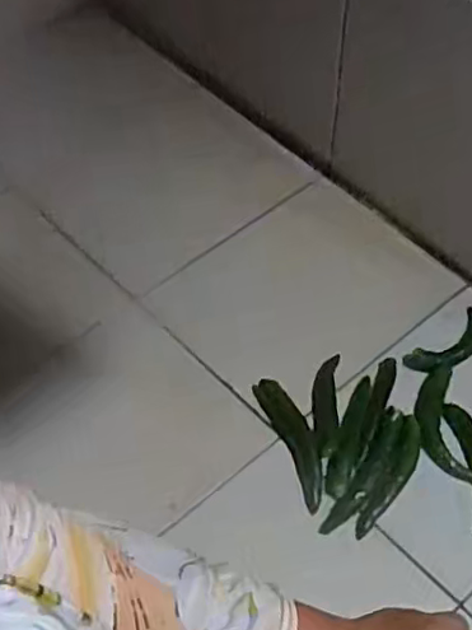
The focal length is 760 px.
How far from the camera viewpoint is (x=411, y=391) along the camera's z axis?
0.666 meters

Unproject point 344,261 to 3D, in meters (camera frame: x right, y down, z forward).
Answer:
(0.112, -0.053, 0.789)

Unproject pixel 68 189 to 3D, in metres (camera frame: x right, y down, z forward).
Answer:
(-0.190, -0.139, 0.921)

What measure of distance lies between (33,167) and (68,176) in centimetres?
3.7

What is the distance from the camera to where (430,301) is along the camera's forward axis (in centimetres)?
74.4

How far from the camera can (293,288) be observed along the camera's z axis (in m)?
0.788

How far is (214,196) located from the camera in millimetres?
914

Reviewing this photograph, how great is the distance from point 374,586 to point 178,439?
21.0 centimetres

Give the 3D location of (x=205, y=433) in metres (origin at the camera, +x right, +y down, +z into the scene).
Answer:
(-0.026, 0.103, 0.656)

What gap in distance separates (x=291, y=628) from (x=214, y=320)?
15.95 inches

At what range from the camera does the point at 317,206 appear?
81.7 centimetres

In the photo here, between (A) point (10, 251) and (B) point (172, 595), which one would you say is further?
(A) point (10, 251)

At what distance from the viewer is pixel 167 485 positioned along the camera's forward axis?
628 millimetres

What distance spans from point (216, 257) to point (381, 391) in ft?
0.786

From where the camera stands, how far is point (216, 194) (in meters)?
0.914

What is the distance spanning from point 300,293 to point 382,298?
0.083 metres

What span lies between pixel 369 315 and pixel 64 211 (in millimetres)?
385

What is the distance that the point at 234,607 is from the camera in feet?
1.329

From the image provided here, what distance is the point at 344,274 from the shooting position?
784 millimetres

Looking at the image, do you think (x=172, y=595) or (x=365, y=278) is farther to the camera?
(x=365, y=278)
